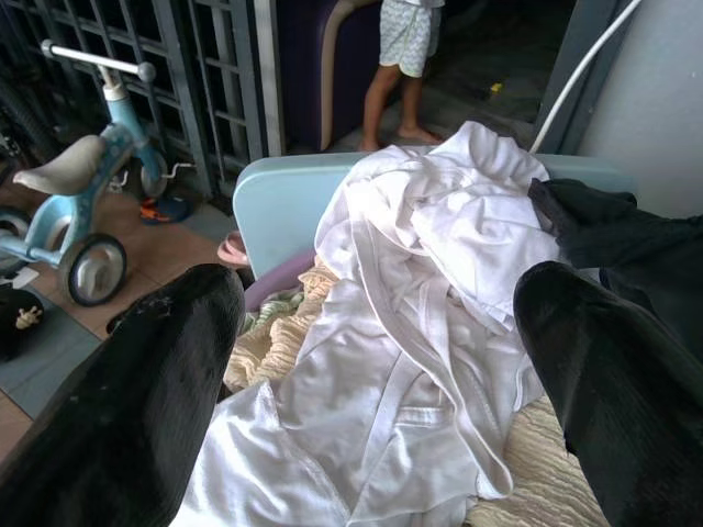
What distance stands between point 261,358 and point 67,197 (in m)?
0.94

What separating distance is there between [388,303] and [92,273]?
0.90 metres

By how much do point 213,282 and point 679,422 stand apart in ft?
0.25

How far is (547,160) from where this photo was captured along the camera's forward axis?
0.40 m

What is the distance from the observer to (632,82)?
0.69 metres

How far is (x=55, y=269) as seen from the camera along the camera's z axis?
1.07m

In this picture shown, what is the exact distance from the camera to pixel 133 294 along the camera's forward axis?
104.2 cm

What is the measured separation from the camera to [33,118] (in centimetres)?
104.4

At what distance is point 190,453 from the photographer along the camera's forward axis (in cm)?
7.4

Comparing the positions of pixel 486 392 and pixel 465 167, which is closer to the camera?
pixel 486 392

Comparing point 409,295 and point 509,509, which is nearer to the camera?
point 509,509

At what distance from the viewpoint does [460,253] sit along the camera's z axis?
317 millimetres

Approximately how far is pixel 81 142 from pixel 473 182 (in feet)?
3.33

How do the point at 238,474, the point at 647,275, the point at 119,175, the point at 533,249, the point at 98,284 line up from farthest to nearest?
the point at 119,175 > the point at 98,284 > the point at 533,249 > the point at 647,275 > the point at 238,474

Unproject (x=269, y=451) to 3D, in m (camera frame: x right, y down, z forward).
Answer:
(-0.041, 0.091, 0.217)

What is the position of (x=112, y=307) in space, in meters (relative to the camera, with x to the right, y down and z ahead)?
(-0.551, 0.098, 1.016)

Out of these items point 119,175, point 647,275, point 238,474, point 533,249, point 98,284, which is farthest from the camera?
point 119,175

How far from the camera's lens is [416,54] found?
1.22 metres

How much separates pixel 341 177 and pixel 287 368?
172mm

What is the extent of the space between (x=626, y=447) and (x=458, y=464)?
0.662ft

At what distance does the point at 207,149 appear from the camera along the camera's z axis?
117.0 centimetres

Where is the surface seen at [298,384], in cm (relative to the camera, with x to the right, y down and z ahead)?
(-3.1, 6.7, 25.0)

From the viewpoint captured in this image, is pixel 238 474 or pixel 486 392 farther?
pixel 486 392
